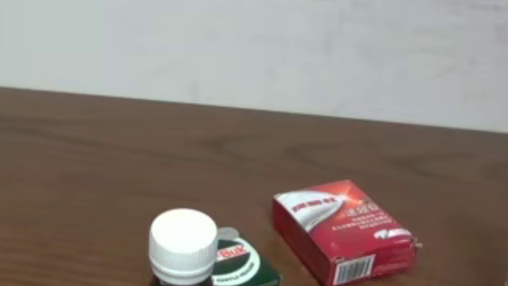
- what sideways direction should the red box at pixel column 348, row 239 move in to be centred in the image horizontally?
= left
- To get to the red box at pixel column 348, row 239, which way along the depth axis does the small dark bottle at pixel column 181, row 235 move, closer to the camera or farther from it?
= farther
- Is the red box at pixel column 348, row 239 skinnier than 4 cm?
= No
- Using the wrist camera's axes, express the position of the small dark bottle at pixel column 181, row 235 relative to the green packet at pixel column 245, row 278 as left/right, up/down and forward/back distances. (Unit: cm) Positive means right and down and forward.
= [-3.4, -3.7, -10.9]
